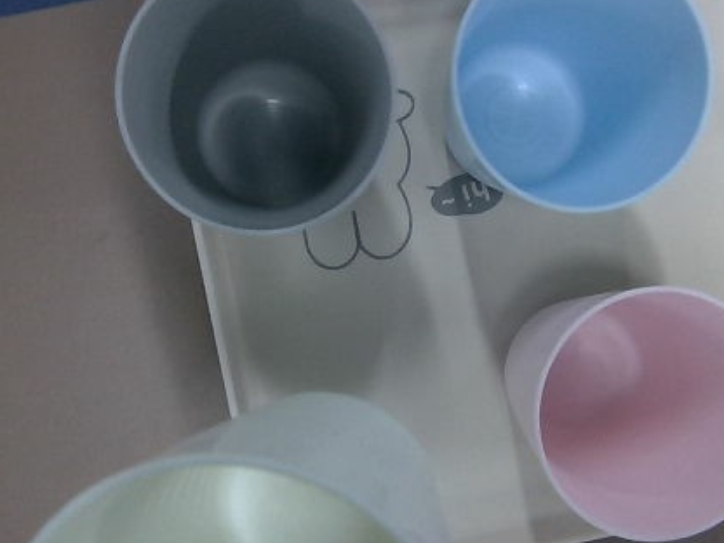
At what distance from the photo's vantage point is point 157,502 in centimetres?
18.4

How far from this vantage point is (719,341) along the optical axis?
250mm

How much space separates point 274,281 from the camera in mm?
306

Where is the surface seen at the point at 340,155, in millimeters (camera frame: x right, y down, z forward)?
(-8, -42, 295)

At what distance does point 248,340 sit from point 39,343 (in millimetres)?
76

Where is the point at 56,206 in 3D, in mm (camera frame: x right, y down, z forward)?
(-111, -24, 300)

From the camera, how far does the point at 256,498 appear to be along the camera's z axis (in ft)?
0.713

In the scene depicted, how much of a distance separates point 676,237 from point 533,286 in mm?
60

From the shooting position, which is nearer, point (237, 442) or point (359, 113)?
point (237, 442)

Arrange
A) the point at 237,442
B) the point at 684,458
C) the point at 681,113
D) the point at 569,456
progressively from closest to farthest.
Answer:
the point at 237,442 < the point at 681,113 < the point at 684,458 < the point at 569,456

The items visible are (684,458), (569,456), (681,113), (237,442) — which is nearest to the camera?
(237,442)

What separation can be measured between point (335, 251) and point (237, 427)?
0.137 meters

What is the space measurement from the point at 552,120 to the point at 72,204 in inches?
7.11

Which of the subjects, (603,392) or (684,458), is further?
(603,392)

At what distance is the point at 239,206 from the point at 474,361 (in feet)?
0.353

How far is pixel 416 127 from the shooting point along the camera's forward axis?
307mm

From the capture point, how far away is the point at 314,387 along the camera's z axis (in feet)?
1.011

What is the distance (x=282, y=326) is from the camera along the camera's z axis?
30.7 centimetres

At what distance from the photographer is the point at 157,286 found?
0.997 feet

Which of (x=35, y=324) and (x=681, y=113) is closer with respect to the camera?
(x=681, y=113)

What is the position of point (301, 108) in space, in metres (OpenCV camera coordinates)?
(-0.022, -0.060, 0.301)

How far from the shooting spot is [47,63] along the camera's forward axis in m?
0.298

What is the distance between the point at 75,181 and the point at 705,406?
0.771ft
